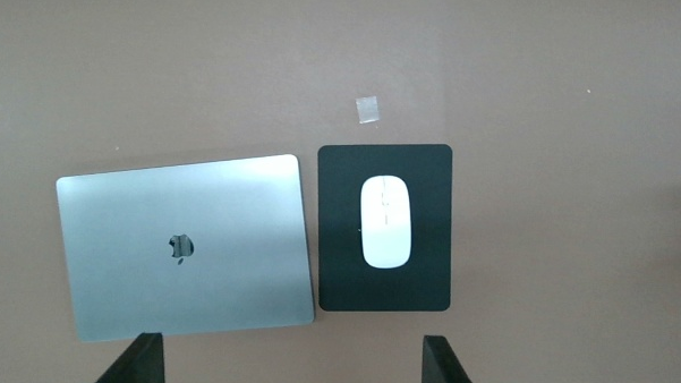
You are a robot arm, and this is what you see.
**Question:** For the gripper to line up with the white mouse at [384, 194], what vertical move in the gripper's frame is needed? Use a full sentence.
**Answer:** In the gripper's frame, the white mouse at [384, 194] sits relative to its pointing line, up or down, at 0.013 meters up.

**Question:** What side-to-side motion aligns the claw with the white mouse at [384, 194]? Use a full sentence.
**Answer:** With respect to the gripper tips, the lateral displacement of the white mouse at [384, 194] is 0.085 meters right.

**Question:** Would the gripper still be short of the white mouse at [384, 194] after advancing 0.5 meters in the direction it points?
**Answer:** no

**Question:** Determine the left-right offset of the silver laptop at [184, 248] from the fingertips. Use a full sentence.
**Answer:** The lateral move that lines the hand up with the silver laptop at [184, 248] is 0.160 meters left.

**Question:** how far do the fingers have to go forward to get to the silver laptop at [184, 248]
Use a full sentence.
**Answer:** Only counting the approach direction, the silver laptop at [184, 248] is forward of the fingertip plane by 0.373 meters.

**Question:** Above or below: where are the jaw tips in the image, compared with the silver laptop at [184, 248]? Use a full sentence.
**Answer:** In the image, the jaw tips are below the silver laptop at [184, 248].

